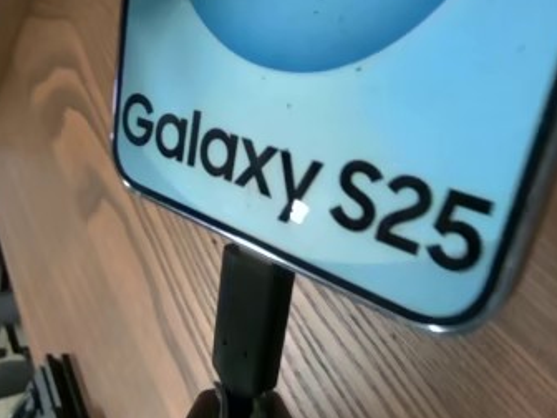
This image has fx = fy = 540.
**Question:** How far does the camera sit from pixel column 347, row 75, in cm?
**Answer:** About 6.4 centimeters.

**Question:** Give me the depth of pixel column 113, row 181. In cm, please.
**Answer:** About 40.7 centimeters.

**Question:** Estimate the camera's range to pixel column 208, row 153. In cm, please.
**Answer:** About 8.1 centimeters.

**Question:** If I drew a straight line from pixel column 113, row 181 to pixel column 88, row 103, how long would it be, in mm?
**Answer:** About 92 millimeters.

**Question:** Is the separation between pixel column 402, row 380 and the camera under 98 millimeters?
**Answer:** No.

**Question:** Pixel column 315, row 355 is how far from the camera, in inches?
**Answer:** About 9.9 inches.

